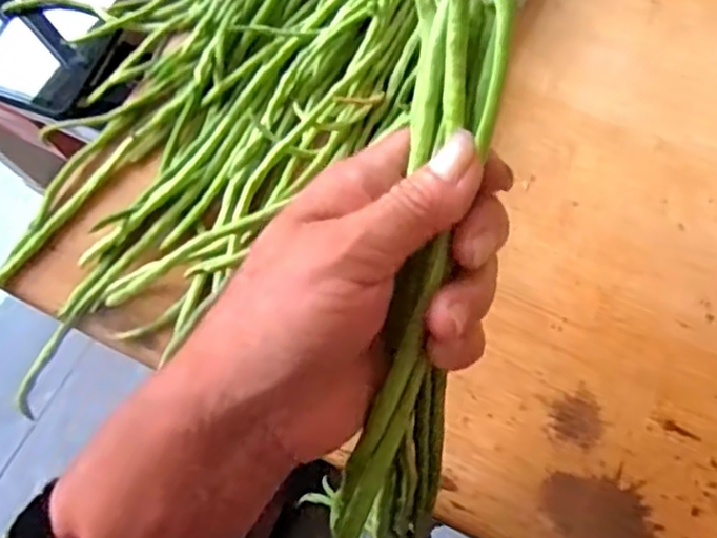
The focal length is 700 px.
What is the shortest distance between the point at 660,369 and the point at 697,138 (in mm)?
150

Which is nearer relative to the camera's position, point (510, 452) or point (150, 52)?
point (510, 452)

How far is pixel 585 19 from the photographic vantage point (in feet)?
1.484

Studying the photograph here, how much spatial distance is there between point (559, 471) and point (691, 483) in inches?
2.69

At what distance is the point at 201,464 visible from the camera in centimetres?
25.4

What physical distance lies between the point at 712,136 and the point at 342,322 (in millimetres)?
312

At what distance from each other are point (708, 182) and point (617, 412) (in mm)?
153

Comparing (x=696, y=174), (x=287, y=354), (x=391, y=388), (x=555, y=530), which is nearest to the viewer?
(x=287, y=354)

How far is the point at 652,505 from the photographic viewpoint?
1.220 feet

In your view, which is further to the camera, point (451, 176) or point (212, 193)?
point (212, 193)

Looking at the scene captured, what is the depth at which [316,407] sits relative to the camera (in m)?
0.257

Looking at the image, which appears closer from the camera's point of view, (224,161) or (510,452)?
(510,452)

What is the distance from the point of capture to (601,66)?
1.452ft

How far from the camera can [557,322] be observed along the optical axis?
0.399 m

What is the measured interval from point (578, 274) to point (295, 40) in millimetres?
230

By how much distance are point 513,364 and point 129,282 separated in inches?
8.69

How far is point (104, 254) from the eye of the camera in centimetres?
42.6

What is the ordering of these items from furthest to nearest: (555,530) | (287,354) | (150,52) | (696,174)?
(150,52) > (696,174) > (555,530) > (287,354)

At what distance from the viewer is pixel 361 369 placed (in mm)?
260

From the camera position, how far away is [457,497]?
38.2 cm

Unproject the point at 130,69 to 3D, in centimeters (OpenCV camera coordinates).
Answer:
(-15.1, -13.6, 47.0)

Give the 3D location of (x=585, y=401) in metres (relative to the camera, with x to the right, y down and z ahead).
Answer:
(0.124, 0.070, 0.387)

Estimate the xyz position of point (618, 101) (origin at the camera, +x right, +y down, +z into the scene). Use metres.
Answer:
(0.172, -0.110, 0.435)
